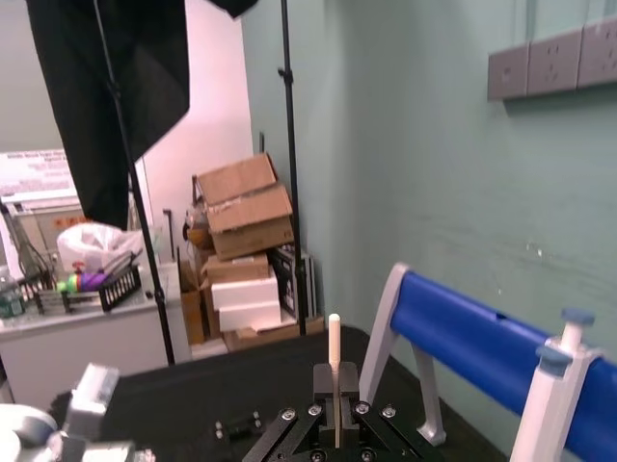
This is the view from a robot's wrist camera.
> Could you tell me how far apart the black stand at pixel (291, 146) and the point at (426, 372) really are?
approx 775 mm
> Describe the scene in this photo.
A black gripper points over a dark tabletop in a cluttered room, with a blue and white rack-like object on the right beside a pale green wall. In the background, cardboard boxes are stacked in the corner next to a counter covered with assorted items. Black poles stand behind the table, and dark fabric hangs at the upper left.
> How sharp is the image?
It is somewhat soft and grainy, with background details looking blurry.
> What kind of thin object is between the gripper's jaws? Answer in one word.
Stick
